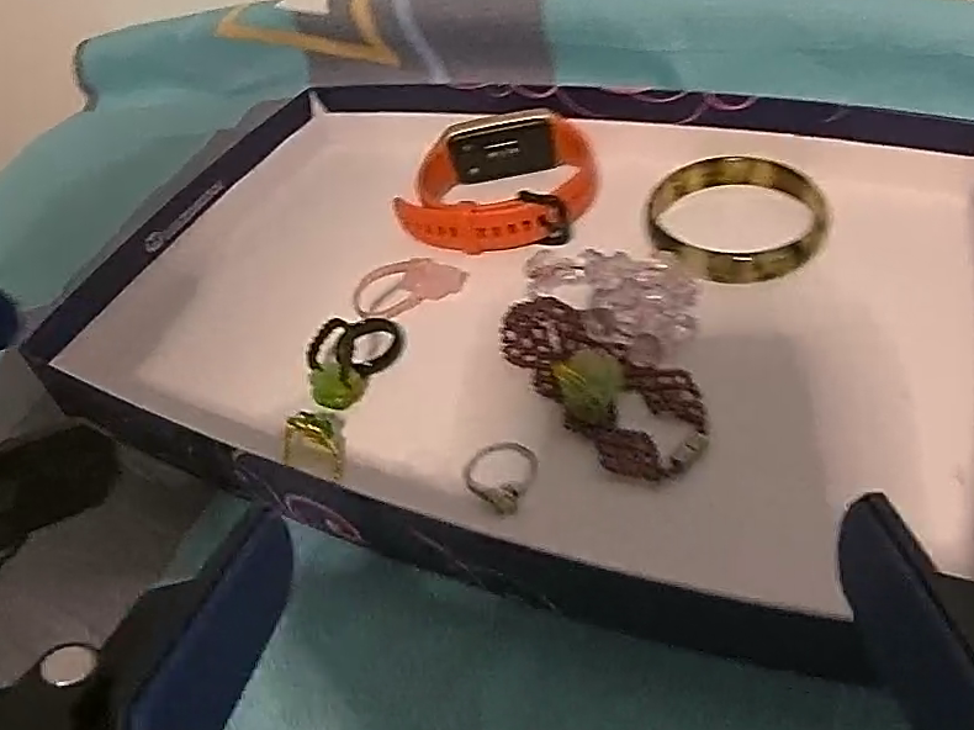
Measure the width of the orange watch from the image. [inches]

2.7

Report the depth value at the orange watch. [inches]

11.3

